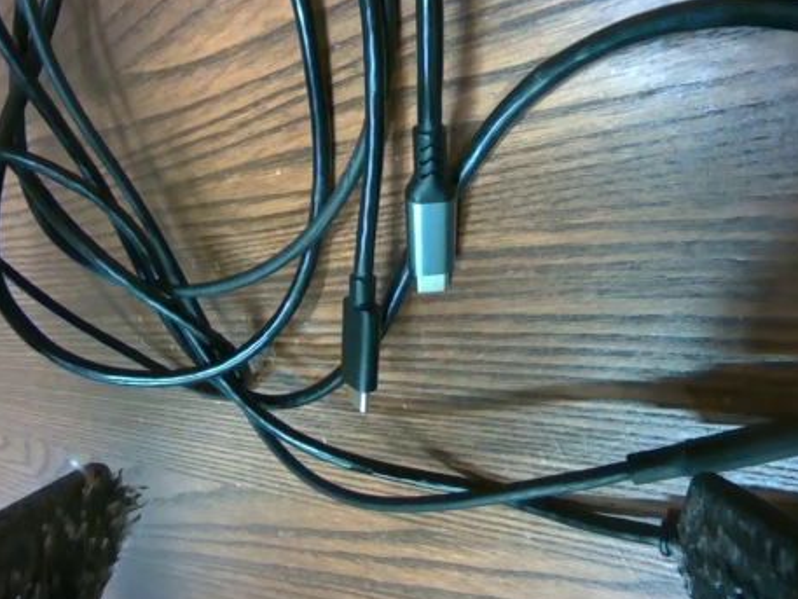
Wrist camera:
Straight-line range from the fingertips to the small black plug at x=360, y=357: 0.05 m.
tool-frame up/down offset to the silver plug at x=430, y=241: Up by 0.03 m.
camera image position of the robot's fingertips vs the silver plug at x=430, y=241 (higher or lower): Lower.
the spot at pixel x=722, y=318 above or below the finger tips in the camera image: Above.
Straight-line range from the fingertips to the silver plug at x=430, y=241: 0.06 m.
